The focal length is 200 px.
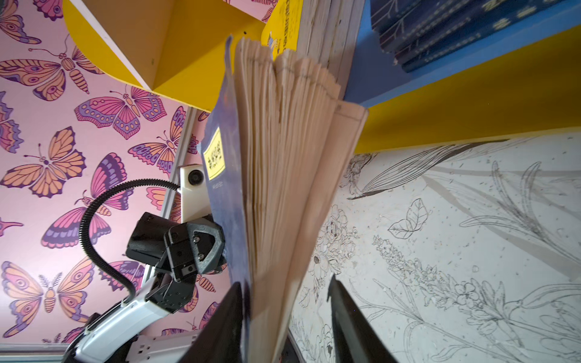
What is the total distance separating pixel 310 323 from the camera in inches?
17.39

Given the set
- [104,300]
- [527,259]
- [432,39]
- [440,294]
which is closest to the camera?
[432,39]

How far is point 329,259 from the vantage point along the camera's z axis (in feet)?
1.409

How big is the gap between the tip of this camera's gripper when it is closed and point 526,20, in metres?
0.172

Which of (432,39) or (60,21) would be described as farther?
(60,21)

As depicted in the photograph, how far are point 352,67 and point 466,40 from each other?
5.32 inches

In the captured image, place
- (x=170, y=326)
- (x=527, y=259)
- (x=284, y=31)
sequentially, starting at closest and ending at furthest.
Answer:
(x=527, y=259) < (x=284, y=31) < (x=170, y=326)

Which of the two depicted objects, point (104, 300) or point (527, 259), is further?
point (104, 300)

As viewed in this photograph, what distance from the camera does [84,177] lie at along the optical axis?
2.142 feet

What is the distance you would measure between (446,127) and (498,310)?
0.610ft

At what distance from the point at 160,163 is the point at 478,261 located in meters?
0.822

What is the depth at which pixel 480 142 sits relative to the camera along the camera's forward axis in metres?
0.230

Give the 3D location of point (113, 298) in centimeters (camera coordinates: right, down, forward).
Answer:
(-57.1, 37.9, 67.8)

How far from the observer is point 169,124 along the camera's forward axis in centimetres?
72.5

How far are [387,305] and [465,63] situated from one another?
285 millimetres

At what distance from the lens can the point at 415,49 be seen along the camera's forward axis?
141mm

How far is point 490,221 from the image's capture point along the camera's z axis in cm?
20.6

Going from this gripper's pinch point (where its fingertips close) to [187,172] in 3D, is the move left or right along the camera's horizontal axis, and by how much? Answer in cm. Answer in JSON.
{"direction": "left", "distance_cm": 13.5}

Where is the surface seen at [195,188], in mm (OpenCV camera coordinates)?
(-126, 16, 287)

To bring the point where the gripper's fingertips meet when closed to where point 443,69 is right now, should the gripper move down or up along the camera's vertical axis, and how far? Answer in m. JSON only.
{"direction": "up", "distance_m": 0.119}

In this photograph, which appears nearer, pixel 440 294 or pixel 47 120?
pixel 440 294

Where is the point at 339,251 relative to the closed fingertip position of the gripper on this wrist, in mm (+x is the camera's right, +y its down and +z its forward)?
(110, 89, 312)

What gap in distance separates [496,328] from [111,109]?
3.169ft

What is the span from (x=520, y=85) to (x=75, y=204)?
3.320 feet

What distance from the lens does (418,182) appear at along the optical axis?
0.287 m

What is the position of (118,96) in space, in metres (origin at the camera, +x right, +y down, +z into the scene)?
(-0.553, -0.249, 0.678)

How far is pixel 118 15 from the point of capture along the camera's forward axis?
21.8 cm
